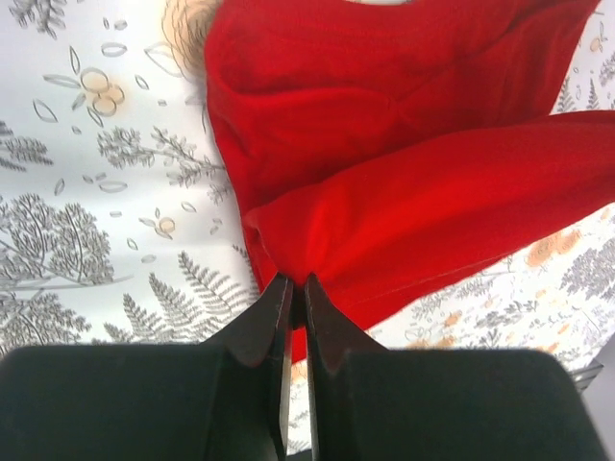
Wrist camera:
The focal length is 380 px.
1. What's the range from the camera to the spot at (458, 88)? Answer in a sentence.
The distance from the camera to the spot at (458, 88) is 0.22 meters.
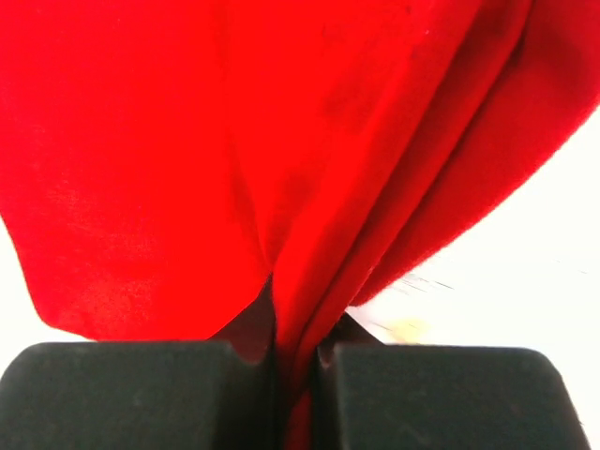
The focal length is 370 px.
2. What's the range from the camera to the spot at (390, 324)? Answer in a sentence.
The distance from the camera to the spot at (390, 324) is 0.17 meters.
